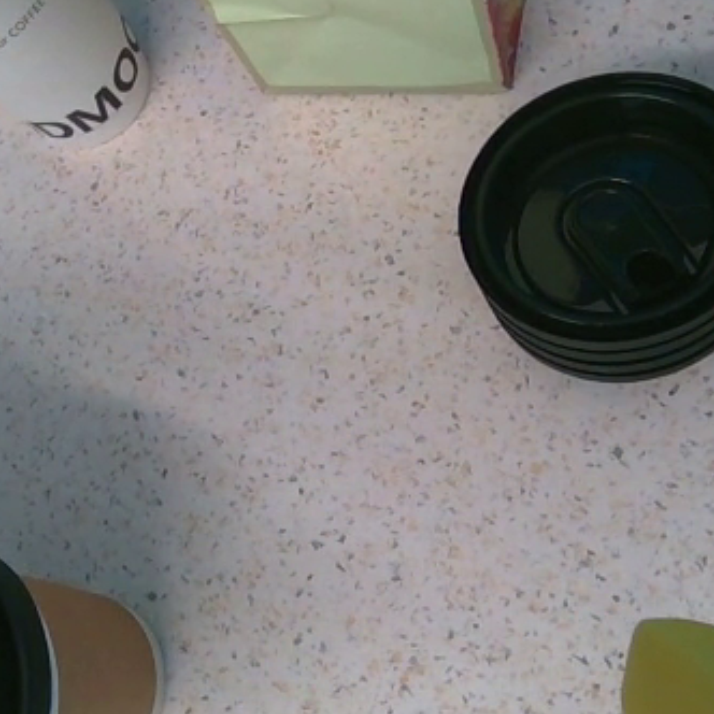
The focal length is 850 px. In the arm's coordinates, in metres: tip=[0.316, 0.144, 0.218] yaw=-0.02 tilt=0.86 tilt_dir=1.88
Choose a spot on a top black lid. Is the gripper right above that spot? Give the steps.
Top black lid: at (618, 209)
Spot straight below the gripper: (515, 652)
Gap right in the image ≈ 0.048 m
Gap up in the image ≈ 0.131 m
Image right, in the arm's axes = (cos(yaw), sin(yaw)) = (cos(-0.02), sin(-0.02)) = (1.000, -0.020)
Image up, in the arm's axes = (-sin(yaw), cos(yaw)) = (0.020, 1.000)
Move = gap right * image right + gap up * image up = 0.048 * (1.000, -0.020) + 0.131 * (0.020, 1.000) = (0.051, 0.130) m
New position = tip + move = (0.316, 0.144) + (0.051, 0.130) = (0.367, 0.274) m
Length of the move = sqrt(0.051^2 + 0.130^2) = 0.140 m
Lined up (within 0.02 m)? 0.140 >= 0.02, so no
